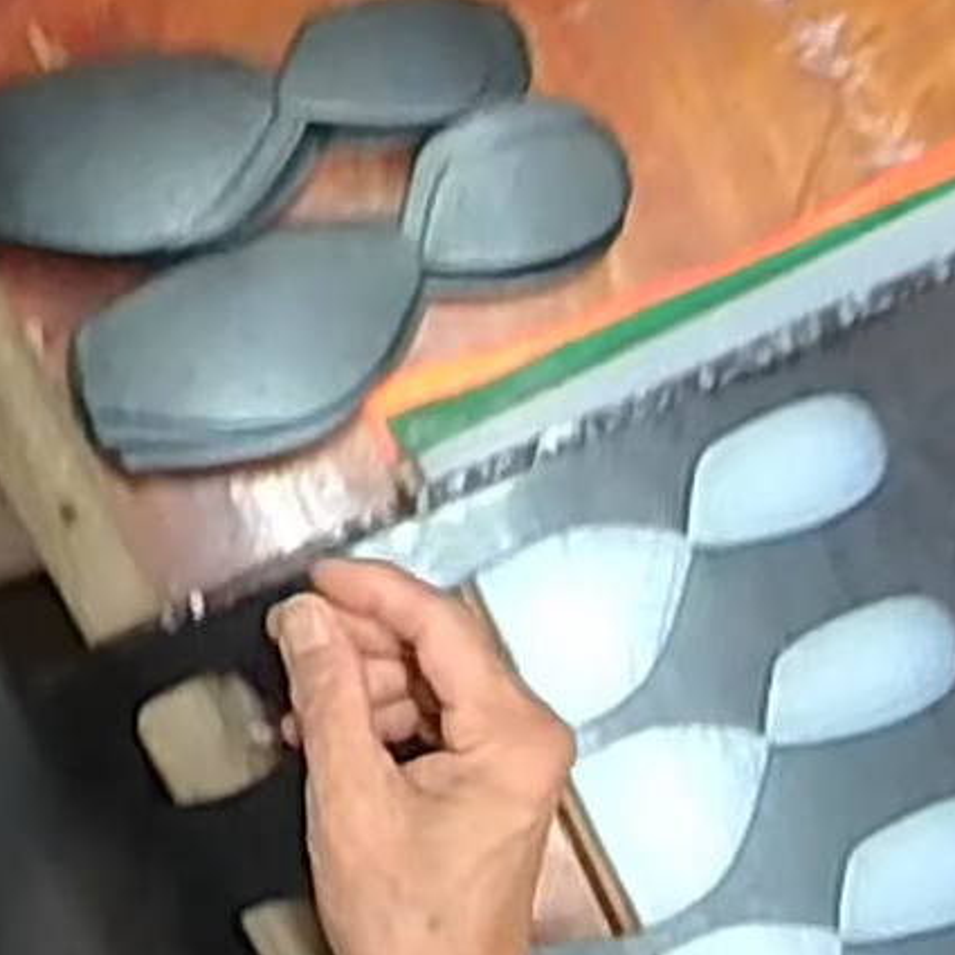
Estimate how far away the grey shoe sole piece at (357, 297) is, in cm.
60.9
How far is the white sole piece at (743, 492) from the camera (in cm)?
58.8
